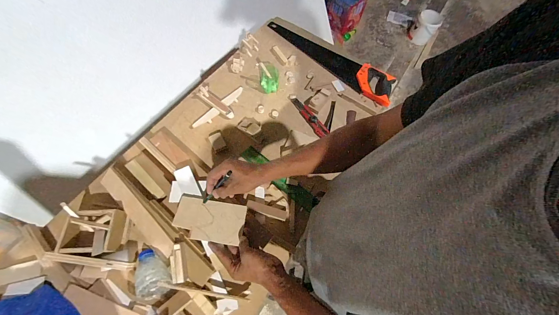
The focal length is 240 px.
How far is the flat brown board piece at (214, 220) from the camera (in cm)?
54.5
